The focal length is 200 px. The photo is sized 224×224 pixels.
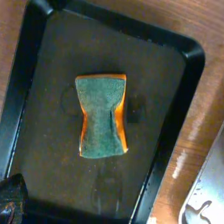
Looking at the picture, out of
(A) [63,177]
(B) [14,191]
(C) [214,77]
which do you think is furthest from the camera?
(A) [63,177]

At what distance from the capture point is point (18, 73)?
226mm

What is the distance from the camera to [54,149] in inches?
10.46

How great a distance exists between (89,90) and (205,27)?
0.532ft

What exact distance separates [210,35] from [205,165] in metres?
0.169

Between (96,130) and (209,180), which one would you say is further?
(209,180)

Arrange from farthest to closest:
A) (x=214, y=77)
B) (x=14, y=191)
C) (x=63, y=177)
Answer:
(x=63, y=177) > (x=214, y=77) > (x=14, y=191)

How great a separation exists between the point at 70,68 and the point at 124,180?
0.160 metres

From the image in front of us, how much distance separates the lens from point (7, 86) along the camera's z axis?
214mm

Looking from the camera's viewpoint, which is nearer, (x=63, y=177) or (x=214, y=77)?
(x=214, y=77)

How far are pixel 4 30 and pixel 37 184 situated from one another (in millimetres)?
196

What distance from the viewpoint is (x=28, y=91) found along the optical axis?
0.255 m

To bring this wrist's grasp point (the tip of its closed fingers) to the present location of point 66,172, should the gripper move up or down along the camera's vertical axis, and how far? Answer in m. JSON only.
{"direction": "down", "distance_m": 0.045}

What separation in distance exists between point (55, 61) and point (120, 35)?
0.084 m

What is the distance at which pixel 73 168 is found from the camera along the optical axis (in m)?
0.269

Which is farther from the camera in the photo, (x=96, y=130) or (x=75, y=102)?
(x=75, y=102)

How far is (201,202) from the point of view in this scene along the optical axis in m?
0.272

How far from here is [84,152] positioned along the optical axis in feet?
0.787

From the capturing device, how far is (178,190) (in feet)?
0.891

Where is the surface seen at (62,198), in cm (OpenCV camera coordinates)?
(-6.6, 11.6, 27.5)

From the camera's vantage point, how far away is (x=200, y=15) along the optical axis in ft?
0.780

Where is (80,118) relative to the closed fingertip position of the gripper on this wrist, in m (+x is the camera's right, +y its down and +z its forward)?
(-0.046, -0.026, 0.164)

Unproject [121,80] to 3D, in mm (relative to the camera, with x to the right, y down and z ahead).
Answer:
(11, -34, 221)

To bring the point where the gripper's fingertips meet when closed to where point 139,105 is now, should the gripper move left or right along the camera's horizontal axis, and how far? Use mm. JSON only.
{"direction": "right", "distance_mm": 29}

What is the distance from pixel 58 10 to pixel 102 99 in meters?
0.117

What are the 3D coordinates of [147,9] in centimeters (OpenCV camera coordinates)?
(4.3, -12.3, 23.9)

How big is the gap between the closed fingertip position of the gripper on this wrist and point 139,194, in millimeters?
196
